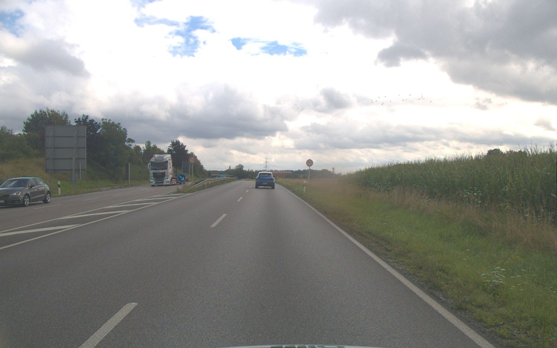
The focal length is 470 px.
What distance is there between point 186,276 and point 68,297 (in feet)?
5.44

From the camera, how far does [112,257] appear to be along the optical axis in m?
8.42

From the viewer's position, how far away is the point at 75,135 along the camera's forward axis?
146ft

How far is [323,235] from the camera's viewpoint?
1172 centimetres

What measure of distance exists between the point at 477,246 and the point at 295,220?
618 centimetres

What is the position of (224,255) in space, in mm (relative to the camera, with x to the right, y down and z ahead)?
(-1102, 1508, 8831)

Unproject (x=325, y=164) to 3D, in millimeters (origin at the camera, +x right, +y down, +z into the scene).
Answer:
(3744, -529, 41467)

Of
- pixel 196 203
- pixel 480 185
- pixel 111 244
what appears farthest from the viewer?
pixel 196 203

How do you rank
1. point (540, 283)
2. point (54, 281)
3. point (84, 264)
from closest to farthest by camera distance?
point (54, 281), point (540, 283), point (84, 264)

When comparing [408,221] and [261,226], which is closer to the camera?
[261,226]

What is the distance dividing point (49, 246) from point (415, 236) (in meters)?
8.47

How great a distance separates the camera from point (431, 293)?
6145mm

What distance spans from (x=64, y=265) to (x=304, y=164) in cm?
3433

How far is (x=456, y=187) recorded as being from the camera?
17723mm

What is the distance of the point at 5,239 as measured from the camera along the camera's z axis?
1060 centimetres

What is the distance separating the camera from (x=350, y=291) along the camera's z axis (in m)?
6.15

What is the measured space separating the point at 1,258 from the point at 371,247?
7.25 meters

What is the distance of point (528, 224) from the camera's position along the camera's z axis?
10.9 metres

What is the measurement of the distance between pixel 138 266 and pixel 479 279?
5313mm

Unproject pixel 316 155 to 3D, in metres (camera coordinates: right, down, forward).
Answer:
(2.96, -1.33, 41.43)

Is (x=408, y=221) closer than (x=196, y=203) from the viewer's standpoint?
Yes

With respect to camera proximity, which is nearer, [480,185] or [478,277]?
[478,277]

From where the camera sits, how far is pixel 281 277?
699 cm
